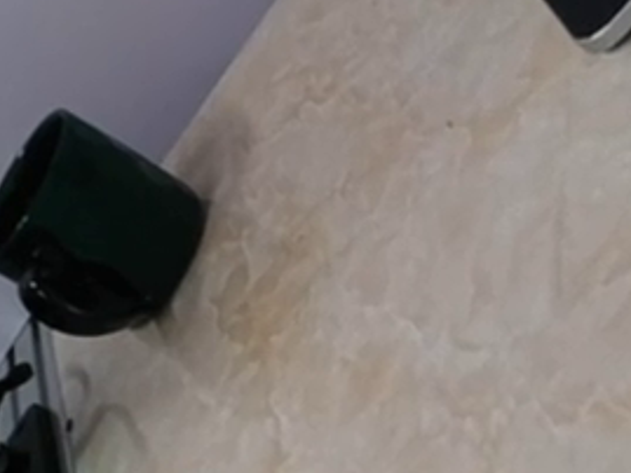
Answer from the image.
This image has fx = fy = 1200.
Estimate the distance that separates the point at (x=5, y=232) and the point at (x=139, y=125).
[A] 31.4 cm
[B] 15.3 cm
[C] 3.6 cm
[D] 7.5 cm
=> [B] 15.3 cm
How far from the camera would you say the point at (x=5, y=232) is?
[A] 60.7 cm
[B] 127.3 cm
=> [A] 60.7 cm
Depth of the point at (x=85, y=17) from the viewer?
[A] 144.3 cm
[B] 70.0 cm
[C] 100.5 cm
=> [B] 70.0 cm
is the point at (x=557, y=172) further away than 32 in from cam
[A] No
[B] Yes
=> [A] No
